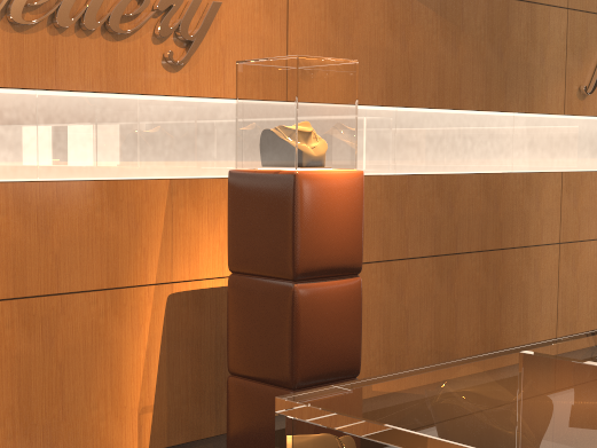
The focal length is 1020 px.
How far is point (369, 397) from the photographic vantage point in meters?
1.48

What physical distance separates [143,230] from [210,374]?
87 cm

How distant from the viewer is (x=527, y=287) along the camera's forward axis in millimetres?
7289

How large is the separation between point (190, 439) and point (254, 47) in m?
2.05

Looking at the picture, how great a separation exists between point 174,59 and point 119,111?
0.42m

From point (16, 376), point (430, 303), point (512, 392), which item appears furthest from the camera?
point (430, 303)

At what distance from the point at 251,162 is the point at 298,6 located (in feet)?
4.08

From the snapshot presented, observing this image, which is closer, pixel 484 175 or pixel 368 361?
pixel 368 361

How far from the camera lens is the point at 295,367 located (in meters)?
4.51

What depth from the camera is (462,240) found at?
264 inches

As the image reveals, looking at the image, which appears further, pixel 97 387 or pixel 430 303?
pixel 430 303

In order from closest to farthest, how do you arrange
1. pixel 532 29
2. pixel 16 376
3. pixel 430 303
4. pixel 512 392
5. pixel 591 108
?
pixel 512 392 < pixel 16 376 < pixel 430 303 < pixel 532 29 < pixel 591 108

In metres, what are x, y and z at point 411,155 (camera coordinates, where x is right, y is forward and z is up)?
(0.68, 6.30, 0.42)

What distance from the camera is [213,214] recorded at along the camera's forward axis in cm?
517

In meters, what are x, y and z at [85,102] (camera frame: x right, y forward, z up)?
(-0.97, 4.59, 0.56)

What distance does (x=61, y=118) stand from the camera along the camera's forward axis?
4499mm

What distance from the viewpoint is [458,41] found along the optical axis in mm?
6560

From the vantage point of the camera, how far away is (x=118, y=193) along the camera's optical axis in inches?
187

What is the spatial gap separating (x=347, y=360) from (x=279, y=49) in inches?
68.6

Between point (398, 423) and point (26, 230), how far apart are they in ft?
11.0

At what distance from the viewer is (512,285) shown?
7.16m

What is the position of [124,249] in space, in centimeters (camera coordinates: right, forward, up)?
(-83, 478, -12)

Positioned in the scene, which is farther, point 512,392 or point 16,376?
point 16,376
